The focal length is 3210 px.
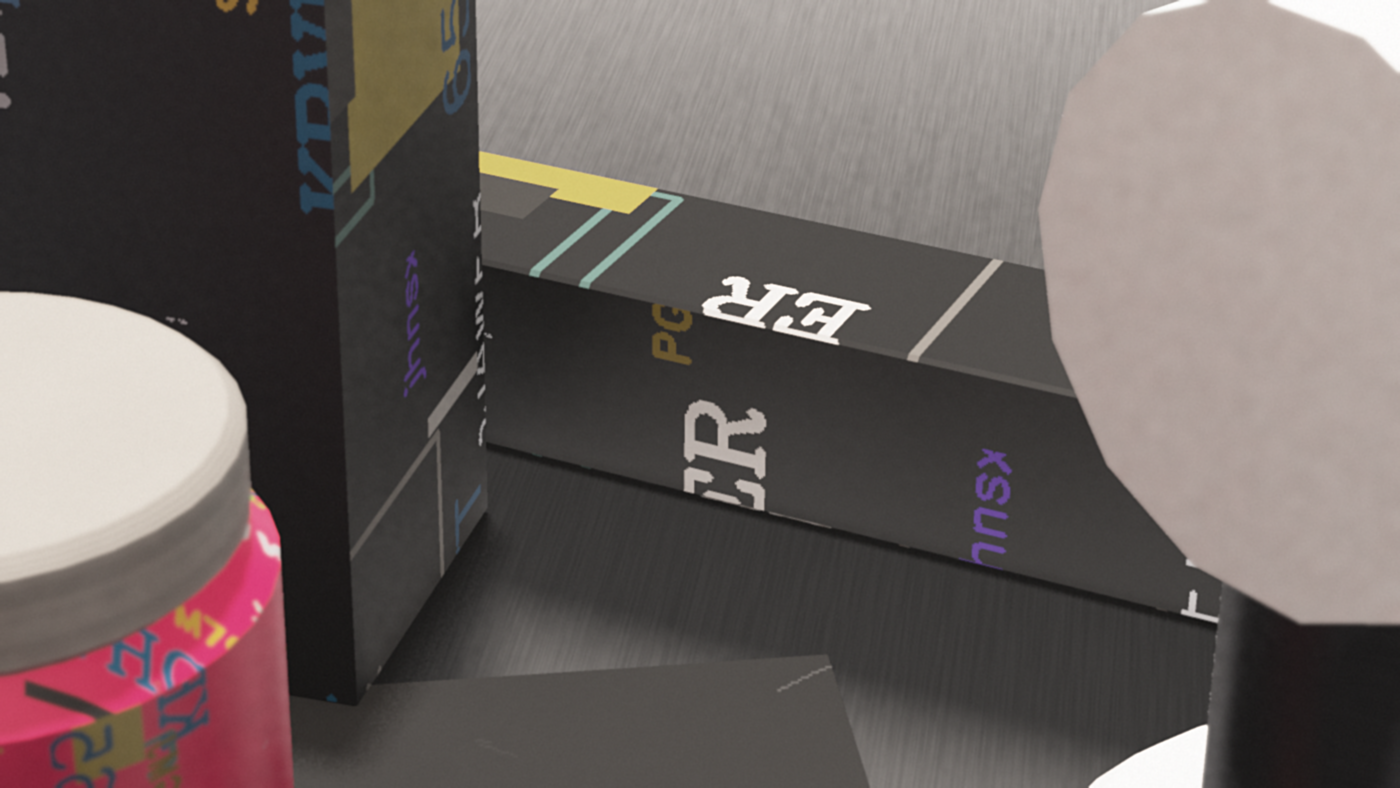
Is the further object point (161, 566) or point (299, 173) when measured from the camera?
point (299, 173)

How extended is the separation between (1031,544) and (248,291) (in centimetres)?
14.5

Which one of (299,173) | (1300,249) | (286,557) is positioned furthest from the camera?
(286,557)

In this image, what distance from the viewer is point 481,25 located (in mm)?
764

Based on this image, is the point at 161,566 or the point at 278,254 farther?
the point at 278,254

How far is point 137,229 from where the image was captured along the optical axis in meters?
0.479

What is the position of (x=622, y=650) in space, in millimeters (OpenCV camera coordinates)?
(-13, 42, 527)

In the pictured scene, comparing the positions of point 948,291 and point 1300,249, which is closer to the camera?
point 1300,249

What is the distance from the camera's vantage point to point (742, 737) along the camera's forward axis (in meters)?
0.505

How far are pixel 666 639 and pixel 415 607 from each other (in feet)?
0.138

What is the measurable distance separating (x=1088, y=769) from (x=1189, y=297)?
0.519 ft

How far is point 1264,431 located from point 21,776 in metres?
0.140

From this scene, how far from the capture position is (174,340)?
379 mm

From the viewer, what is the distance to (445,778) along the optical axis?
0.494 metres

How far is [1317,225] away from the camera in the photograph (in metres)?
0.338

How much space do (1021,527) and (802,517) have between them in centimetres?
4.1

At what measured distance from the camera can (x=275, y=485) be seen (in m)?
0.494

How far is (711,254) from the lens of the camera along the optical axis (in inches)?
22.48

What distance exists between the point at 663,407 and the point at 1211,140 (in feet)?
0.751

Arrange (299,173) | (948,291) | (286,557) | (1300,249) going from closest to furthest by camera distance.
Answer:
(1300,249)
(299,173)
(286,557)
(948,291)

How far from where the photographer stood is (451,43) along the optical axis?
510 mm

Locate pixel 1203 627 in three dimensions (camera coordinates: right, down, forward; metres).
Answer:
(0.084, 0.039, 0.535)

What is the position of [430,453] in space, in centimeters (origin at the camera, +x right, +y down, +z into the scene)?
(-4.4, 1.0, 52.9)
